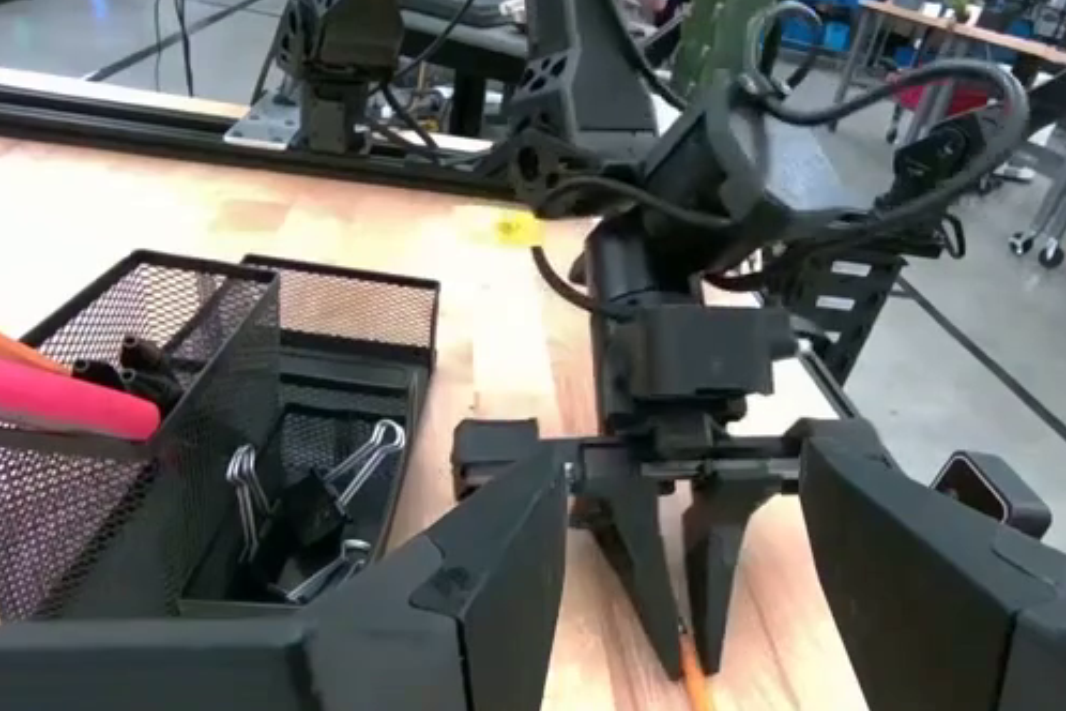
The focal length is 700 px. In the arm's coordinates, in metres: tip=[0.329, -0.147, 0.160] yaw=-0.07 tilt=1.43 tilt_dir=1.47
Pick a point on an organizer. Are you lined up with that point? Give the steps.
Organizer: pixel (93, 512)
Spot straight below the gripper: below the image
Error right in the image ≈ -0.133 m
Error up in the image ≈ 0.052 m
Image right, in the arm's axes = (cos(yaw), sin(yaw)) = (cos(-0.07), sin(-0.07)) = (0.998, -0.070)
Image up, in the arm's axes = (-sin(yaw), cos(yaw)) = (0.070, 0.998)
Move = error right · image right + error up · image up = -0.133 · (0.998, -0.070) + 0.052 · (0.070, 0.998) = (-0.129, 0.061) m
New position = tip + move = (0.329, -0.147) + (-0.129, 0.061) = (0.200, -0.086) m
Distance to move = √((-0.129)² + 0.061²) = 0.143 m
Lined up (within 0.02 m)? 0.143 ≥ 0.02, so no
